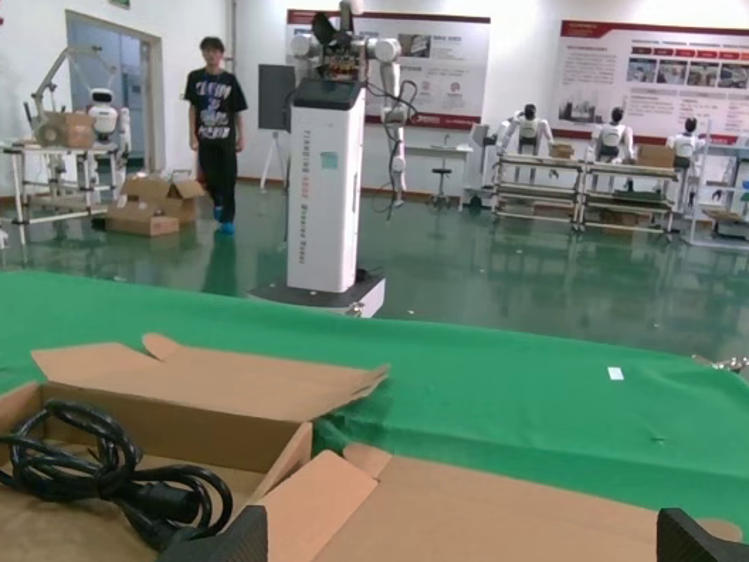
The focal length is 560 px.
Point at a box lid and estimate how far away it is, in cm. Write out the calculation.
Location: (264, 386)
Endpoints: (36, 351), (359, 397)
Apparent span = sqrt((359 - 36)**2 + (397 - 351)**2) = 326 px
Physical span ~ 31.8 cm
Distance from the camera = focal length * physical span / apparent span = 560 * 31.8 / 326 = 54.6 cm
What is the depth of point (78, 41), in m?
5.228
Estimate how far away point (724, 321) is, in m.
3.512
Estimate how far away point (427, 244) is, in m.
4.934
